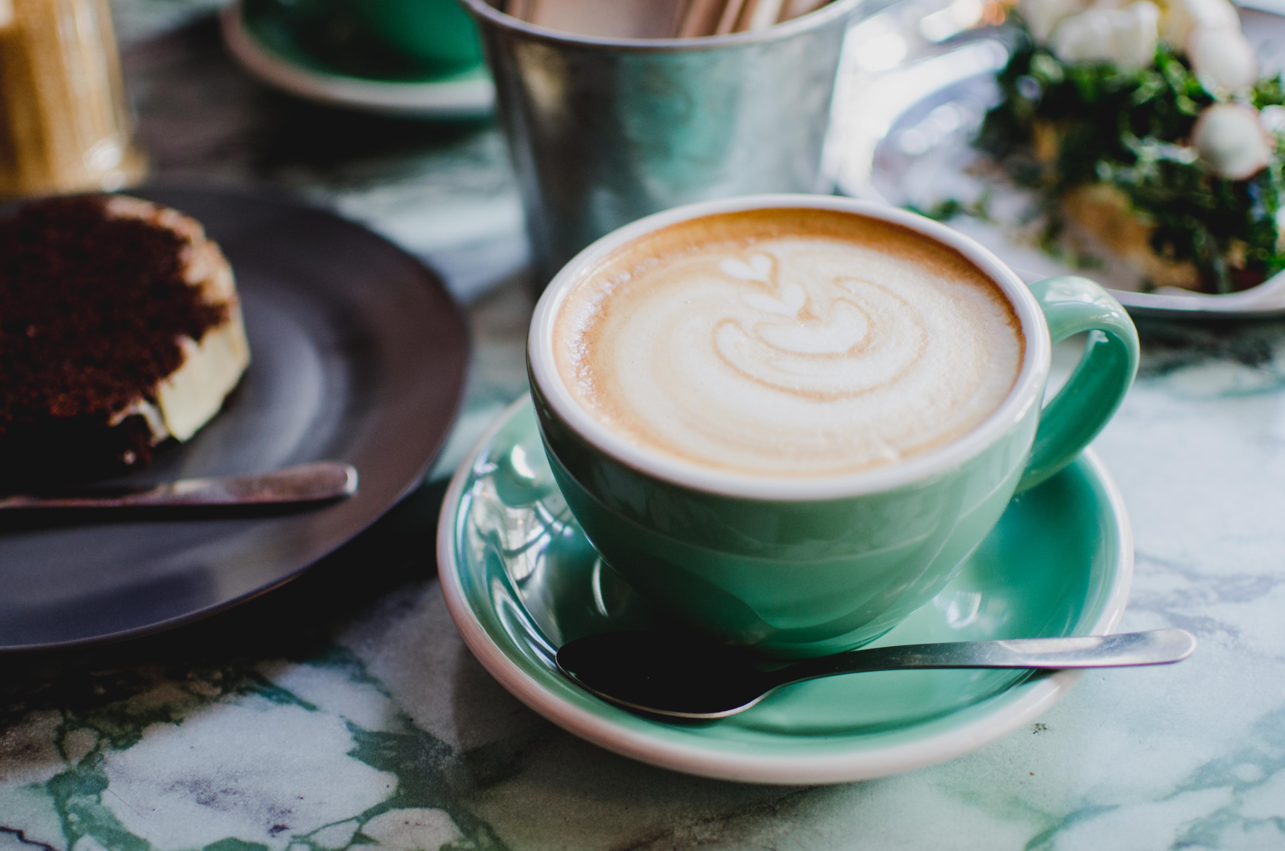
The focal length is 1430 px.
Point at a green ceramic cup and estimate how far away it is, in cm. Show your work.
Position in the image: (835, 520)
Opposite edges: (589, 535), (1123, 396)
Apparent size = √((1123 - 589)² + (535 - 396)²) = 552 px
Actual size ≈ 10.8 cm
Distance = focal length · actual size / apparent size = 1430 · 10.8 / 552 = 28.0 cm
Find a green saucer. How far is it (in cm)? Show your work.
Position in the image: (798, 724)
Opposite edges: (449, 606), (1106, 631)
Apparent size = √((1106 - 449)² + (631 - 606)²) = 657 px
Actual size ≈ 13.8 cm
Distance = focal length · actual size / apparent size = 1430 · 13.8 / 657 = 30.0 cm
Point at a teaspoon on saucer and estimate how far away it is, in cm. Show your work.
Position in the image: (748, 675)
Opposite edges: (568, 675), (1195, 644)
Apparent size = √((1195 - 568)² + (675 - 644)²) = 628 px
Actual size ≈ 12.5 cm
Distance = focal length · actual size / apparent size = 1430 · 12.5 / 628 = 28.5 cm
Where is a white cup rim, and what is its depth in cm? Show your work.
Position in the image: (793, 484)
Opposite edges: (527, 356), (1047, 368)
Apparent size = √((1047 - 527)² + (368 - 356)²) = 520 px
Actual size ≈ 10.1 cm
Distance = focal length · actual size / apparent size = 1430 · 10.1 / 520 = 27.8 cm
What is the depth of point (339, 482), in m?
0.349
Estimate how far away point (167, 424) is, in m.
0.379
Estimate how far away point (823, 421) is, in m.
0.284
